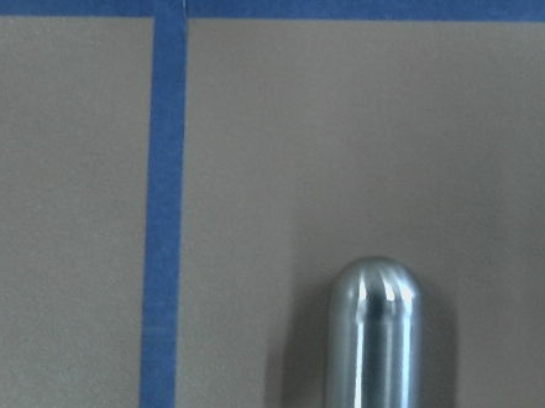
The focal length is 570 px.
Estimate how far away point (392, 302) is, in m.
0.144
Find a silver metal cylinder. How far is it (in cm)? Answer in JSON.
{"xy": [372, 339], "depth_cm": 14.5}
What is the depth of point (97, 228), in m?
0.162
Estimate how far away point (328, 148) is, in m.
0.163
